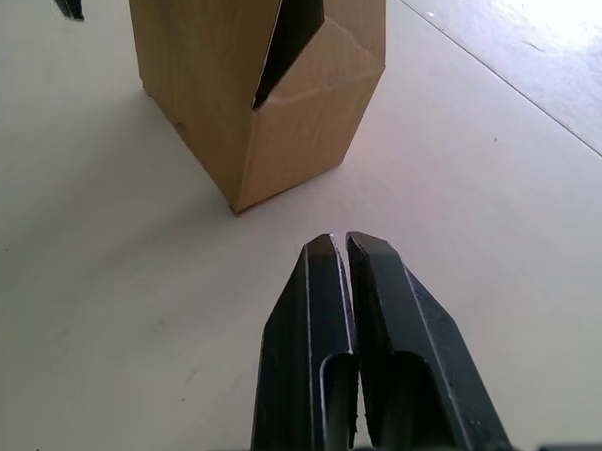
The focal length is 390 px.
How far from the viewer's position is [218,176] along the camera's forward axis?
7.26 inches

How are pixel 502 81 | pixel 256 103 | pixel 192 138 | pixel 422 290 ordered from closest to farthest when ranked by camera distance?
pixel 422 290 < pixel 256 103 < pixel 192 138 < pixel 502 81

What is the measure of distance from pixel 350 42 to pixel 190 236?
104 millimetres

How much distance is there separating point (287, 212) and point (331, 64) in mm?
73

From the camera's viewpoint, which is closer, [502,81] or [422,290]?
[422,290]

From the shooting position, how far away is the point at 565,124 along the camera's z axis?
0.938 feet

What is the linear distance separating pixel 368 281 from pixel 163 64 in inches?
6.34

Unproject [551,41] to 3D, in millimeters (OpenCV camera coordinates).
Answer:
(217, -159, 331)

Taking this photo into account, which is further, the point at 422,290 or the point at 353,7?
the point at 353,7

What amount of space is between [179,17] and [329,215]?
0.352 feet

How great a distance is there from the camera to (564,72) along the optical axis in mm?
312

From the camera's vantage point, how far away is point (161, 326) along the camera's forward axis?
15.2cm

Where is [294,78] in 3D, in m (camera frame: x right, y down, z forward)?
(-0.002, -0.051, 0.136)

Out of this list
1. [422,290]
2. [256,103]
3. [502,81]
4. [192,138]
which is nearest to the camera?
[422,290]

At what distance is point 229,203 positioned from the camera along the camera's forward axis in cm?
18.6

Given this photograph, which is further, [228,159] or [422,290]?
[228,159]

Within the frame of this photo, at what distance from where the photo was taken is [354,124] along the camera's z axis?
0.191m

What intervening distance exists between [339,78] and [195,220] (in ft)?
0.289

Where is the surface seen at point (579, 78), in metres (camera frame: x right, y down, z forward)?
(0.228, -0.120, 0.313)

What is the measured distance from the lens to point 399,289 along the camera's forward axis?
0.070 metres

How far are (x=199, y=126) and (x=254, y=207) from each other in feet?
0.147

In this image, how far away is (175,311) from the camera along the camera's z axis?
156mm

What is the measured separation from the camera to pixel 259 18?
114 mm
